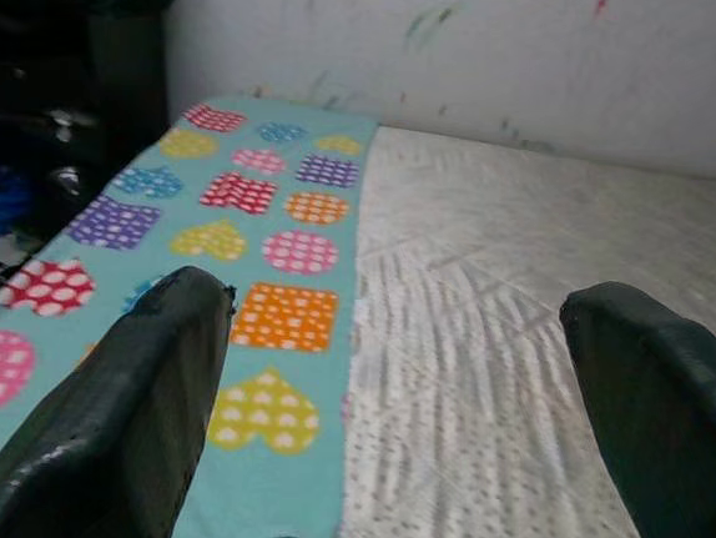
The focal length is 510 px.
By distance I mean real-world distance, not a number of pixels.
[request] For the log: distance between the spot at pixel (46, 350) and the spot at pixel (423, 13)?
[reply] 121.1 cm
[request] Depth comparison between the spot at pixel (46, 350) and the spot at pixel (507, 166): which is farther?
[reply] the spot at pixel (507, 166)
[request] Estimate the camera's range to the spot at pixel (423, 13).
[reply] 136.7 cm
[request] camera to the spot at pixel (532, 230) distance pls
[reply] 108.0 cm
[request] So how far away from us is the spot at pixel (510, 479) in this picture?
[reply] 57.1 cm
